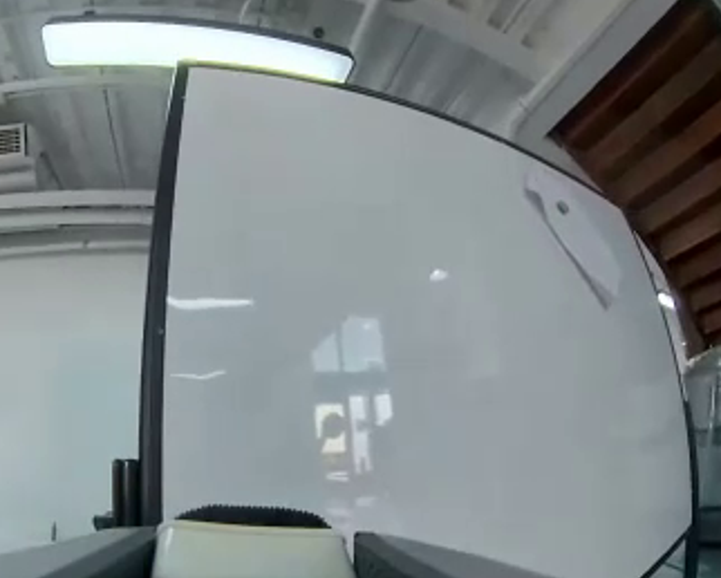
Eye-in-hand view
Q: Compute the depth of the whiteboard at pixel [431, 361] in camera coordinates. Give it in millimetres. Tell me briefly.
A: 391 millimetres or so.
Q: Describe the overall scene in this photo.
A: A large, glossy white panel with a dark frame fills most of the view, with faint reflections on its surface. Above it are a pale ceiling and a bright light fixture, and brown slatted structure shows at the upper right. Parts of what looks like a gripper are visible along the bottom edge.
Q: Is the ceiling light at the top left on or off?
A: It is on.
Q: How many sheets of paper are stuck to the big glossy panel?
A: One sheet.
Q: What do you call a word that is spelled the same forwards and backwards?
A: It is called a palindrome.
